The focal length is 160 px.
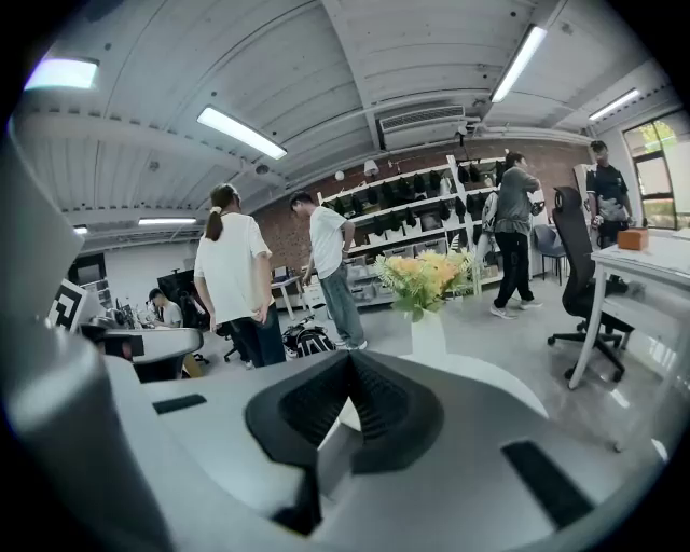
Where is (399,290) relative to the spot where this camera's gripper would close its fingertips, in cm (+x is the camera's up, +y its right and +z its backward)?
(1.8, 10.3, -19.5)

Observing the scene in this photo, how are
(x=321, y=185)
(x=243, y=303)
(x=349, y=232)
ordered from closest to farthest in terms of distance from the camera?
(x=243, y=303)
(x=349, y=232)
(x=321, y=185)

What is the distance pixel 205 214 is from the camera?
3.066 metres

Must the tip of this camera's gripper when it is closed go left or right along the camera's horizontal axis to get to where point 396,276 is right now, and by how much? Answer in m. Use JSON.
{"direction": "right", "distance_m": 0.094}

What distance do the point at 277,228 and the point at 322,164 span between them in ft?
5.462

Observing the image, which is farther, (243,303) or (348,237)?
(348,237)

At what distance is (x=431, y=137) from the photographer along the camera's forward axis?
2.045 metres

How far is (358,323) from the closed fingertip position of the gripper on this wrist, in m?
1.517

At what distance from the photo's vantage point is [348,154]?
2607mm

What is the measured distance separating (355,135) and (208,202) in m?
3.224

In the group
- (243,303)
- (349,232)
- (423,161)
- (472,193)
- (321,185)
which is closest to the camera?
(243,303)

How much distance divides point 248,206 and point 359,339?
150.62 inches

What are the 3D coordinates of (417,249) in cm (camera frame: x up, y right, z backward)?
(30.4, 91.1, -205.1)

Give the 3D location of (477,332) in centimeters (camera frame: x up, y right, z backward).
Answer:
(-57.9, 122.7, -126.8)

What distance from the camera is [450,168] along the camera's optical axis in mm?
1778

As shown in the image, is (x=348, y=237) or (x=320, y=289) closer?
(x=348, y=237)

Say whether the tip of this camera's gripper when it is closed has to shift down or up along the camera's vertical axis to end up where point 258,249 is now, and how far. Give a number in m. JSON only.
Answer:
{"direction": "up", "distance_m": 0.176}

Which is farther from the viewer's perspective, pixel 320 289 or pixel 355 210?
pixel 320 289

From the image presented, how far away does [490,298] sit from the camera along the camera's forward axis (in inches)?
68.28

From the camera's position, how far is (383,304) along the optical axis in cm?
258.0

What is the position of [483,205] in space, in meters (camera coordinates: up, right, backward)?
(0.912, 1.824, -1.739)

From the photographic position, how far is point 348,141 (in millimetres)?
2354

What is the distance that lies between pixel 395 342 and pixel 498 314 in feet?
3.908

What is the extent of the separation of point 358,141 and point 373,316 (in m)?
2.939

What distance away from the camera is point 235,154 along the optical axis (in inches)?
72.20

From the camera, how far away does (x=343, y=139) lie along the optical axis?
2.269 m

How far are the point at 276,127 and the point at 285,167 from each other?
1089 millimetres
